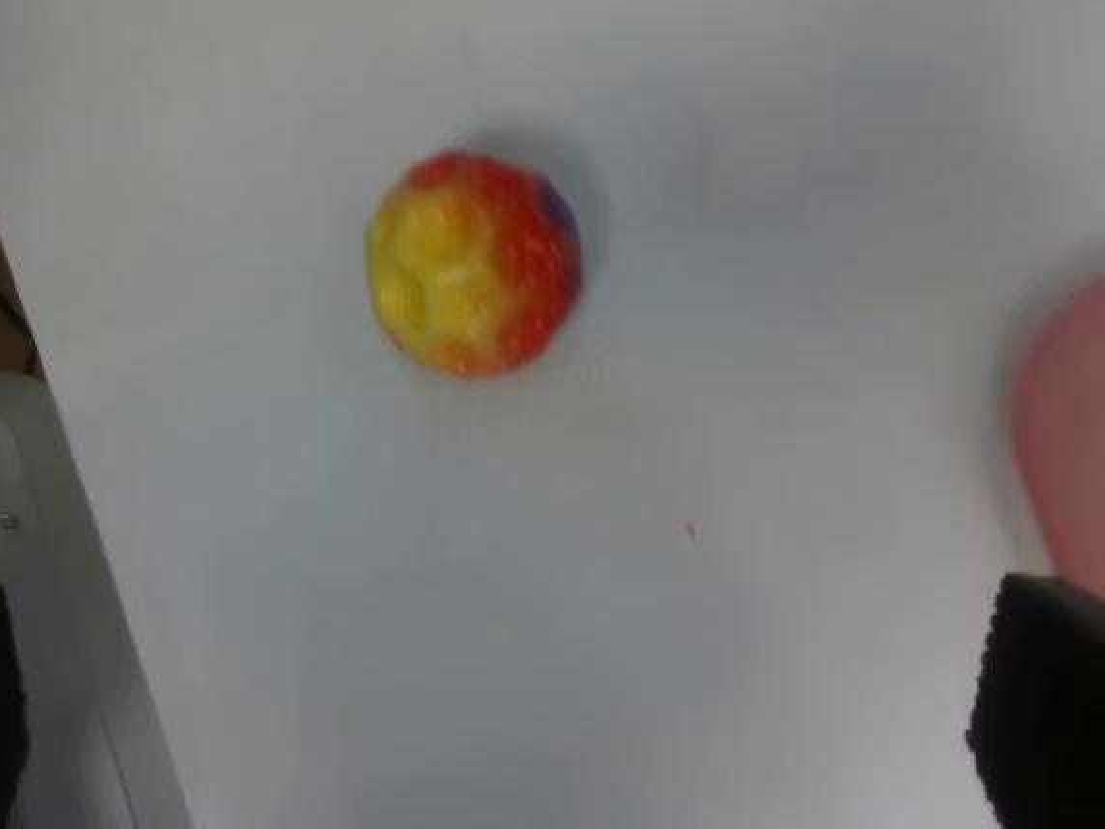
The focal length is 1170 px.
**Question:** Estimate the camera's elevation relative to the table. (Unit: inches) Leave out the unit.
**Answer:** 14.3

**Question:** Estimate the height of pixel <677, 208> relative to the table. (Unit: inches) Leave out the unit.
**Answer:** 0.0

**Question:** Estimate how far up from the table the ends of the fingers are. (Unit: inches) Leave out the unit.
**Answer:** 9.6

